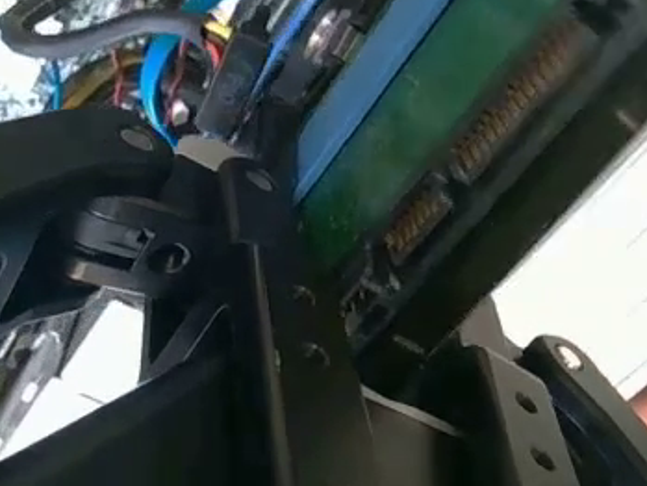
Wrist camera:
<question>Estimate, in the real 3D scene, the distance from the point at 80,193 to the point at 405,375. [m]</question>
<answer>0.054 m</answer>
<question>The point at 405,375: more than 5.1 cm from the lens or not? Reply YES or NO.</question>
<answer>YES</answer>
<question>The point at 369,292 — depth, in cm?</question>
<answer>11.0 cm</answer>
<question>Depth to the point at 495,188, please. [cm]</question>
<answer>9.8 cm</answer>
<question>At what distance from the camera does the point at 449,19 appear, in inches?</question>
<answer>4.4 in</answer>
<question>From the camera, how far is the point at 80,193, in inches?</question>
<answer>3.7 in</answer>
